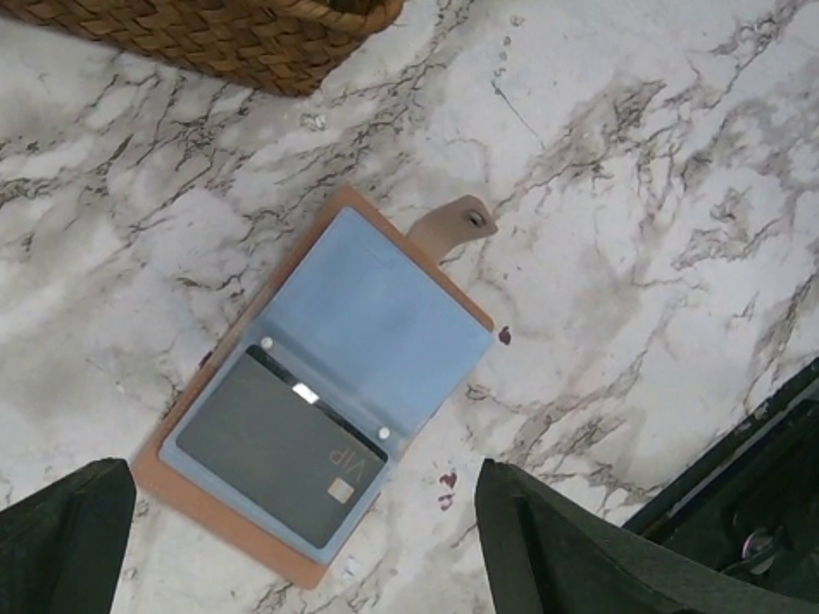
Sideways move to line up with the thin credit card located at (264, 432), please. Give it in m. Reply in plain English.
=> Taken left-right from the claw, the thin credit card located at (264, 432) is located 0.023 m left.
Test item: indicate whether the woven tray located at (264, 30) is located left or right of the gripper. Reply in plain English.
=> The woven tray located at (264, 30) is positioned to the gripper's left.
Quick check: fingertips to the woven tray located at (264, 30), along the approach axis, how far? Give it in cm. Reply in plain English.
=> The remaining forward travel before the fingers are even with the woven tray located at (264, 30) is 16.3 cm.
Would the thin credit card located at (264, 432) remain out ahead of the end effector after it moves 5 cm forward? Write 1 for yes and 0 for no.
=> 1
